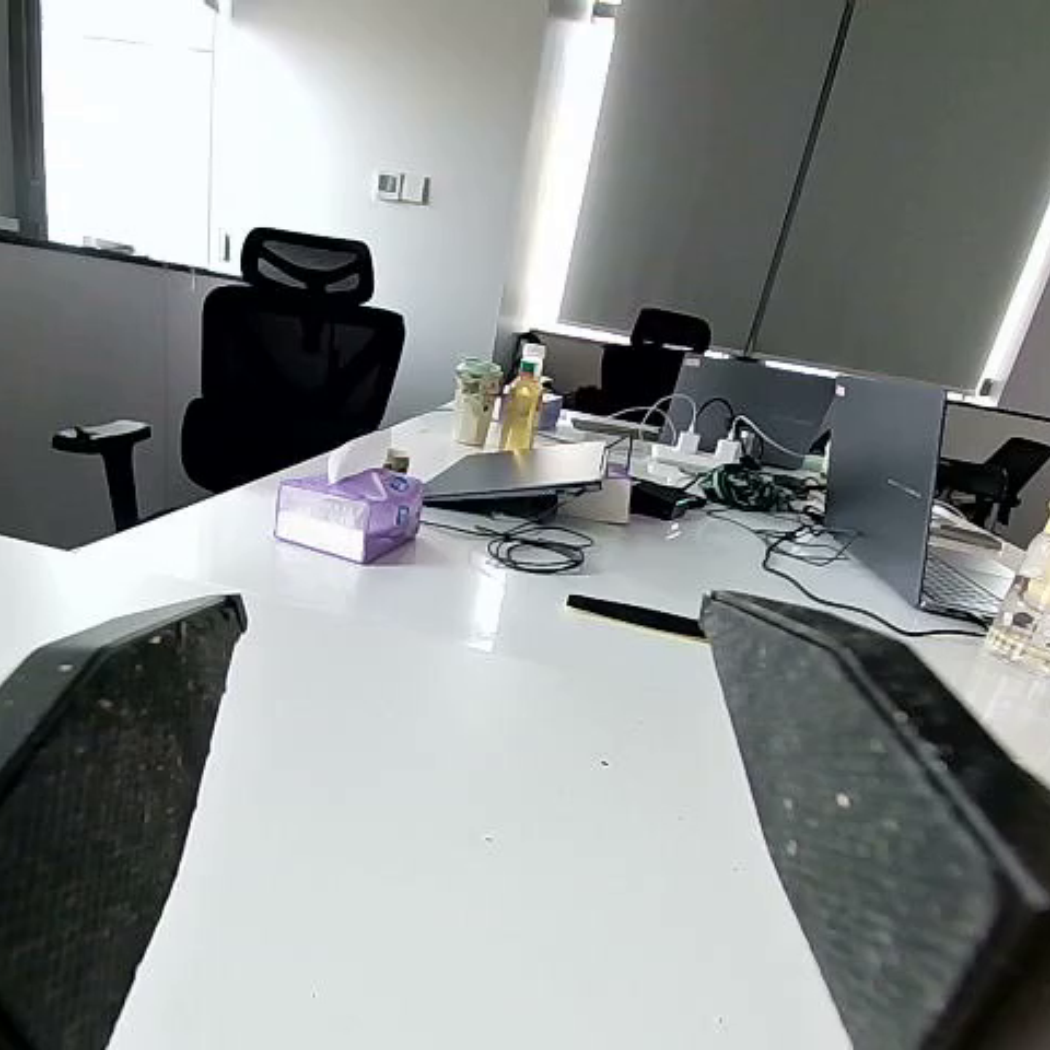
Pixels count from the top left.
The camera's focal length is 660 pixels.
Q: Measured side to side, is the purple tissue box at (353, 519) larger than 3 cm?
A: yes
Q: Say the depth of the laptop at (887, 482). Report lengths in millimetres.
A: From the viewpoint of this photo, the laptop at (887, 482) is 786 mm away.
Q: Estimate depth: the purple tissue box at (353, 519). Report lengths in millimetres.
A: The range from the camera to the purple tissue box at (353, 519) is 578 mm.
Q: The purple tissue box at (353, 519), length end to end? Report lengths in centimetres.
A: Measured end to end, the purple tissue box at (353, 519) is approximately 13.2 cm.
